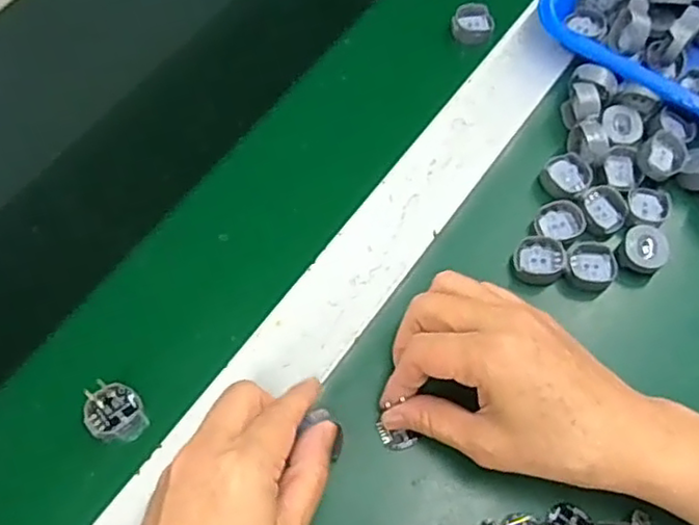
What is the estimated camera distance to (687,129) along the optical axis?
435 millimetres

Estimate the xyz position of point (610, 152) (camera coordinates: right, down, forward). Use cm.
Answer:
(16.3, -6.8, 42.5)

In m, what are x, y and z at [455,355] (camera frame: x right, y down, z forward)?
(0.049, 0.043, 0.312)

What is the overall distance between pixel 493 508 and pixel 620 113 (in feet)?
0.85

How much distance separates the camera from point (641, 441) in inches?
11.66

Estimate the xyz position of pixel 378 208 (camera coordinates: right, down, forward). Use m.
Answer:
(0.018, -0.032, 0.416)

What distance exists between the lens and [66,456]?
374 mm

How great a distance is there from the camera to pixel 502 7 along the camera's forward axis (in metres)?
0.51

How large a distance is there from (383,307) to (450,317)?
0.208 feet

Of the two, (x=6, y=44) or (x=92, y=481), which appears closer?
(x=92, y=481)

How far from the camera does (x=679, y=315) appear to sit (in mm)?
386

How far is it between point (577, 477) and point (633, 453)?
0.03m

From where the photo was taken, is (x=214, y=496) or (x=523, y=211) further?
(x=523, y=211)

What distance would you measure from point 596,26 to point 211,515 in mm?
394

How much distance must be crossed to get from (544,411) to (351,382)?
4.37 inches

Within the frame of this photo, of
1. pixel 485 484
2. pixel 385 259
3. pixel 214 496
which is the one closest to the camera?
pixel 214 496

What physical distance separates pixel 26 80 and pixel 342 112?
0.58 m

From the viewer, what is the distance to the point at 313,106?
46.3cm

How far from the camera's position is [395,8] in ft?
1.66

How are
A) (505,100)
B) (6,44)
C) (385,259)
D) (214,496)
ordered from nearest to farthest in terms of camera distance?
(214,496) < (385,259) < (505,100) < (6,44)

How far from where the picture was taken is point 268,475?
0.925 feet

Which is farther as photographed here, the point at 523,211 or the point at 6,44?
the point at 6,44

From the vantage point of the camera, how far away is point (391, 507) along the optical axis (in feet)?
1.12
